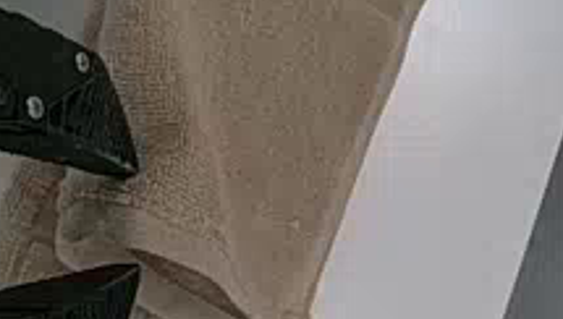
> What is the distance between the camera and the spot at 412,3? Round it.
I'd estimate 14 inches.
> Work out how far the spot at 386,275 is from the camera's viewpoint. Round it.
Approximately 14 inches.
> distance camera the spot at 472,244
Round it.
Looks like 16 inches.
> Range to the spot at 375,77? Round it.
Looks like 13 inches.
> Compute the depth of the spot at 561,252 in camera coordinates. Round it.
I'd say 72 inches.
